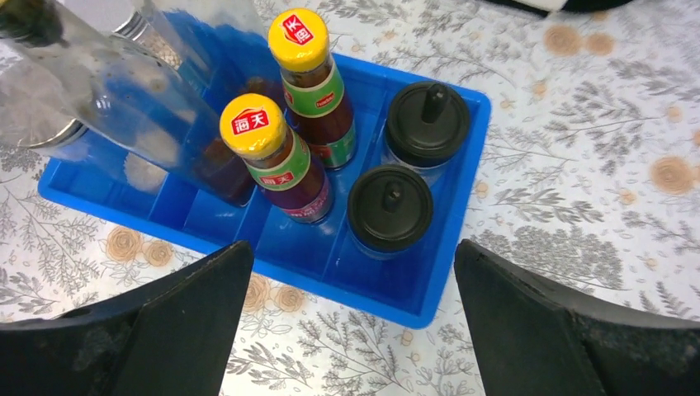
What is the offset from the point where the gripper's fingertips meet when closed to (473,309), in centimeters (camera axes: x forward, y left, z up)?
(-2.5, -4.3, -1.9)

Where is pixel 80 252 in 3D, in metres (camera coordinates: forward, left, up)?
(0.375, 0.290, -0.053)

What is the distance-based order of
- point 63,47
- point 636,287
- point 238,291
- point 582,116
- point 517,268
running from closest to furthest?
point 517,268 → point 238,291 → point 63,47 → point 636,287 → point 582,116

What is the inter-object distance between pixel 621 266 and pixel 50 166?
531 millimetres

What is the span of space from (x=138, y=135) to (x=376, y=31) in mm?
303

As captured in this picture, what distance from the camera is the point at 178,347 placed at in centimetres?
8.9

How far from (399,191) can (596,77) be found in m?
0.319

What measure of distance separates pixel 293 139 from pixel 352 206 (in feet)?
0.221

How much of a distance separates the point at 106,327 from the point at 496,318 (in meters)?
0.097

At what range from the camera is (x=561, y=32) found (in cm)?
39.8

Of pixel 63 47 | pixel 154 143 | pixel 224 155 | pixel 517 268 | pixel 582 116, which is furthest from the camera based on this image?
pixel 582 116

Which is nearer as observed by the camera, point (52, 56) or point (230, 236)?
point (52, 56)

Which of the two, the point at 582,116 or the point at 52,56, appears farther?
the point at 582,116

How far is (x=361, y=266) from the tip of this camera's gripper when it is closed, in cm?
20.7

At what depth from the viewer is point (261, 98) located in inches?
7.24

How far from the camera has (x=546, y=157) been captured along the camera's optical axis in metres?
0.369

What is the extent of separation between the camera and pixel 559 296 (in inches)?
3.29

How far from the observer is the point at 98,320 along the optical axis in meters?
0.065

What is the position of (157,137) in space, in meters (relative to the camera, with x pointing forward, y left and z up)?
(0.206, 0.114, 0.038)

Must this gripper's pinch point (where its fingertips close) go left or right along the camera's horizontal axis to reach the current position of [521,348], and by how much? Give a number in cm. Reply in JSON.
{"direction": "right", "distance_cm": 4.3}

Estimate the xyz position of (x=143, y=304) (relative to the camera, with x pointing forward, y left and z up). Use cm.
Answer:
(7.9, 4.7, -2.3)

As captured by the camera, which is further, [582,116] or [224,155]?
[582,116]

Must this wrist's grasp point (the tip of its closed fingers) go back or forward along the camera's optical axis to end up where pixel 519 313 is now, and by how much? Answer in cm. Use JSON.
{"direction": "back", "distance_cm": 6.0}

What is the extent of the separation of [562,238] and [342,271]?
22.1 centimetres

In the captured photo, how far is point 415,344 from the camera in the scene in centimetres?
33.9

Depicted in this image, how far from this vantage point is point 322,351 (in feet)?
1.122

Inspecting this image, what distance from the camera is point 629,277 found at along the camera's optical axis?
341mm
